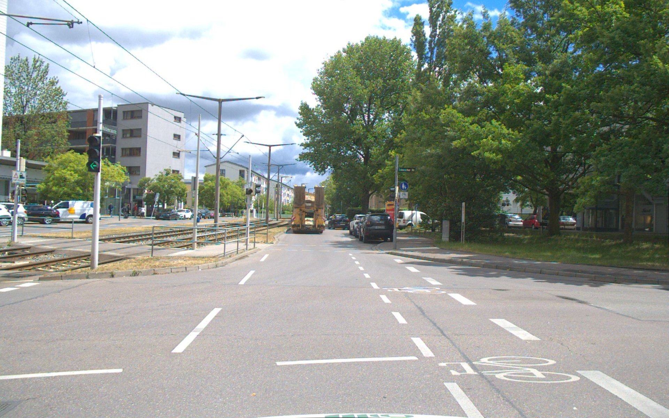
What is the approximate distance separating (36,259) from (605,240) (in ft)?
80.9

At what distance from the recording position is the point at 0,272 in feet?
44.8

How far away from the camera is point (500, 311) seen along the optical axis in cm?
933

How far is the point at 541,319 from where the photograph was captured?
8562 millimetres

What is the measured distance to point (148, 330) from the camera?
7309 millimetres

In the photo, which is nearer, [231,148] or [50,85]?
[231,148]

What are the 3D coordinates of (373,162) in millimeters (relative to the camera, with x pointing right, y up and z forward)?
(3742, 4590, 62286)

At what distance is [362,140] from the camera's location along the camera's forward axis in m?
62.9

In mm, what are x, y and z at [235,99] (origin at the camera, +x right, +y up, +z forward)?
(-7945, 7679, 42587)

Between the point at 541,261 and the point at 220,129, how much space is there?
96.4ft

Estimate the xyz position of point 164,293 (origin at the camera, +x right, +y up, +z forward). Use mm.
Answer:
(-3314, -1579, 10629)

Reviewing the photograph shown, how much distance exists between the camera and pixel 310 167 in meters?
67.1

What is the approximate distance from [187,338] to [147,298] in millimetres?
3647

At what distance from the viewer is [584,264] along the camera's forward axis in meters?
18.1

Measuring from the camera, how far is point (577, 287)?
12974 mm

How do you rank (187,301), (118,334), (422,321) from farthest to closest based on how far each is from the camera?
(187,301) > (422,321) > (118,334)

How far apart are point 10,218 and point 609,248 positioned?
38.3 metres

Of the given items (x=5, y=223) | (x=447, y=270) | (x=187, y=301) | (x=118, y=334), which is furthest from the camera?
(x=5, y=223)

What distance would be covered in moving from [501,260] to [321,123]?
1988 inches

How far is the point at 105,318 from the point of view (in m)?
8.06

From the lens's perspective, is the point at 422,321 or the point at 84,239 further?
the point at 84,239

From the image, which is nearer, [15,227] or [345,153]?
[15,227]

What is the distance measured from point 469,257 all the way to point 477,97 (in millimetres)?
9820
